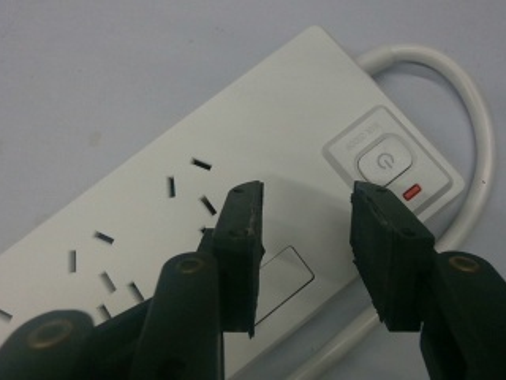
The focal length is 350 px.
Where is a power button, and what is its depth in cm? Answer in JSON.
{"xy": [386, 160], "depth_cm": 11.9}
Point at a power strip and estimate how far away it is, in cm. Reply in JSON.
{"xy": [302, 130], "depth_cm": 12.6}
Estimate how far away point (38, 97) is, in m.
0.167
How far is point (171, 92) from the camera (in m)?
0.162
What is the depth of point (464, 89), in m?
0.144
